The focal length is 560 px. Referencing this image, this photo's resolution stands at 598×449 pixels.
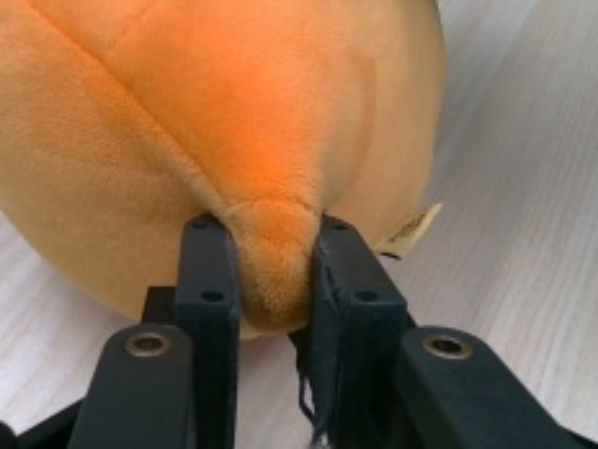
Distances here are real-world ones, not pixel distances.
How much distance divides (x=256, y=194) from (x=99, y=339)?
9.0cm

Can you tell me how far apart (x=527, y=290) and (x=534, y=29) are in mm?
150

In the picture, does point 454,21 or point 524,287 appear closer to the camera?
point 524,287

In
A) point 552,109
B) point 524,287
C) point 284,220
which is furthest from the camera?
point 552,109

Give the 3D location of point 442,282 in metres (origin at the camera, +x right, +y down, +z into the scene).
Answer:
(0.043, 0.018, 0.181)

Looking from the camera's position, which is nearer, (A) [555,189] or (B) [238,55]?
(B) [238,55]

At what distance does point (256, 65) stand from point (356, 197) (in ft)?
0.114

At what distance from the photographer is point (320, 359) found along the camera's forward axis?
87 mm

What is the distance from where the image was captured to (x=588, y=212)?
204 millimetres

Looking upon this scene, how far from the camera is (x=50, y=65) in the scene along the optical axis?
10.6cm

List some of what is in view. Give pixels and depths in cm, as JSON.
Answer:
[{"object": "orange plush", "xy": [186, 104], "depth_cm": 10.8}]

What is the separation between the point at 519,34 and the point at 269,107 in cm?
20.7

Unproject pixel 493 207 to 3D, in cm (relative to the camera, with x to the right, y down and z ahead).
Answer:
(6.5, -0.6, 20.2)

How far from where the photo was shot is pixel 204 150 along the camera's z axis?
94 mm

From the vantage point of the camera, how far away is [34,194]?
11.9 cm

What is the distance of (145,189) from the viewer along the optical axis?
9.7 centimetres

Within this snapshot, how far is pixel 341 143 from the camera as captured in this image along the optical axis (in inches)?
4.25

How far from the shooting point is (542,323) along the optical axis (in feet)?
0.572
